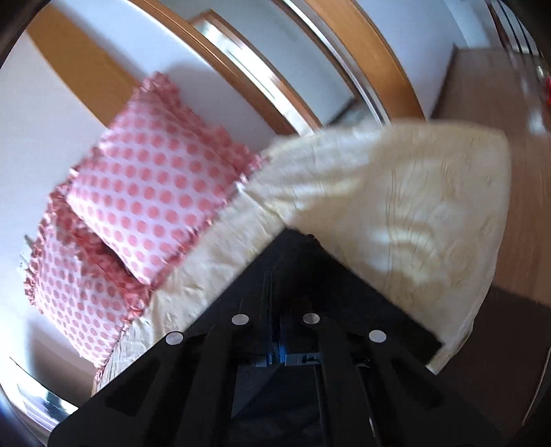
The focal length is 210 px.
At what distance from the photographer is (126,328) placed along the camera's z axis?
1.387ft

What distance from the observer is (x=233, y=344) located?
65 millimetres

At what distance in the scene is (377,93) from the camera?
115.6 cm

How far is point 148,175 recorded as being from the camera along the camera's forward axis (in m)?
0.39

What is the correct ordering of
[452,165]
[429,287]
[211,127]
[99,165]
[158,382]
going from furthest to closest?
1. [211,127]
2. [99,165]
3. [452,165]
4. [429,287]
5. [158,382]

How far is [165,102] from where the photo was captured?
1.409 ft

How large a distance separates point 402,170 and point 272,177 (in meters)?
0.23

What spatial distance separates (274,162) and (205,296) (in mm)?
277

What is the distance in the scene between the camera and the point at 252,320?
0.256ft

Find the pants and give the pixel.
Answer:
(310,275)

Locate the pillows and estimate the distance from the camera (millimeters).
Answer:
[155,193], 395 millimeters

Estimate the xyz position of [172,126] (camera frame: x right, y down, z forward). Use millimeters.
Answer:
(-232, -222, 404)

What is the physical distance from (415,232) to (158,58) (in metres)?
0.76

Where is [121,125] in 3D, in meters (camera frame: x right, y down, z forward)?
(-0.361, -0.232, 0.363)

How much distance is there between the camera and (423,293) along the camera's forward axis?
103mm

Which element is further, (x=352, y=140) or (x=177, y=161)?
(x=177, y=161)

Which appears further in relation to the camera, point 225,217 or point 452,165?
point 225,217

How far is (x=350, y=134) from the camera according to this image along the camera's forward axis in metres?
0.27

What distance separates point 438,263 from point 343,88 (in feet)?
9.74
